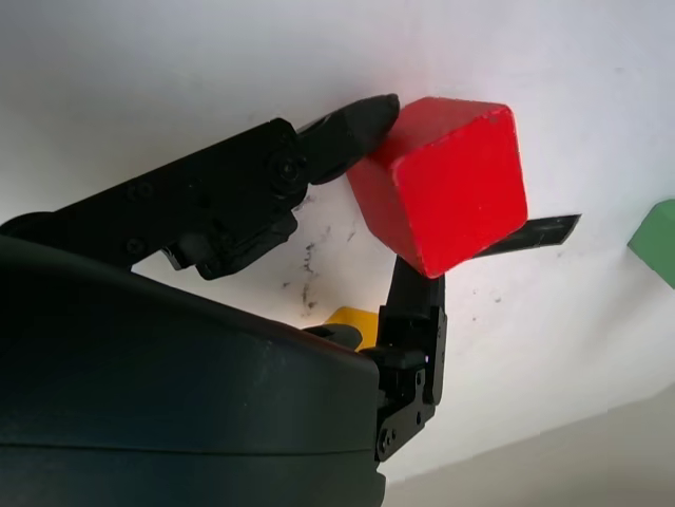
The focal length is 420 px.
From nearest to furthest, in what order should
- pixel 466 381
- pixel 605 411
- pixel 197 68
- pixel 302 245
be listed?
pixel 197 68, pixel 302 245, pixel 466 381, pixel 605 411

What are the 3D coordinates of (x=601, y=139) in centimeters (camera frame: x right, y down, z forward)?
(14.3, -6.4, 23.0)

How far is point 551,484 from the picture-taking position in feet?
3.057

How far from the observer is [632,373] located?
0.650m

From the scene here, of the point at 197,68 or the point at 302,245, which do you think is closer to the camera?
the point at 197,68

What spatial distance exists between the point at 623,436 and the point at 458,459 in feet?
1.765

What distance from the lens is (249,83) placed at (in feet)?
0.491

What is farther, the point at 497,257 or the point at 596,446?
the point at 596,446

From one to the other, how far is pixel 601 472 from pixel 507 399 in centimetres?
62.7

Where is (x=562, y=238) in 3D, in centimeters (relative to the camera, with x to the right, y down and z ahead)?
(15.2, -1.2, 29.0)

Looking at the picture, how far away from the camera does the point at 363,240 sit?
232 mm

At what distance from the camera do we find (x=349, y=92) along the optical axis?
164 millimetres

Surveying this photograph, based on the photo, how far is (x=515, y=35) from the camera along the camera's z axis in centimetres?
16.7

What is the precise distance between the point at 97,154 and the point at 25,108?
25 mm

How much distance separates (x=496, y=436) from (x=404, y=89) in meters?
0.680

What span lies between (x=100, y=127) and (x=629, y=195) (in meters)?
0.310

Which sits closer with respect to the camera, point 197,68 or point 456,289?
point 197,68

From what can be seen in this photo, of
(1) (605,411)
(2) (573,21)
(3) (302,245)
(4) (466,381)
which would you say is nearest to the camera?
(2) (573,21)

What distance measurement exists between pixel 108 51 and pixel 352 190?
0.356 ft

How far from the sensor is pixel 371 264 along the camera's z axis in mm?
251

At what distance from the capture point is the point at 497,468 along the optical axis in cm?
93.0

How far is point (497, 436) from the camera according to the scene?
694 millimetres

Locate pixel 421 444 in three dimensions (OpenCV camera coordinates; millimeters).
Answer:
(107, 270, 589)
